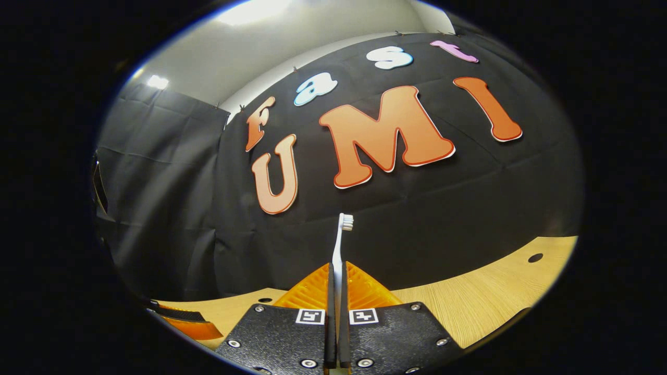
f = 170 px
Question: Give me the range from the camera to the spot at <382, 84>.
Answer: approximately 449 mm

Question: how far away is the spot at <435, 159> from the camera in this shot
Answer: approximately 366 mm

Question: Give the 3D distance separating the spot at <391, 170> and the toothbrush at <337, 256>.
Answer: approximately 339 mm

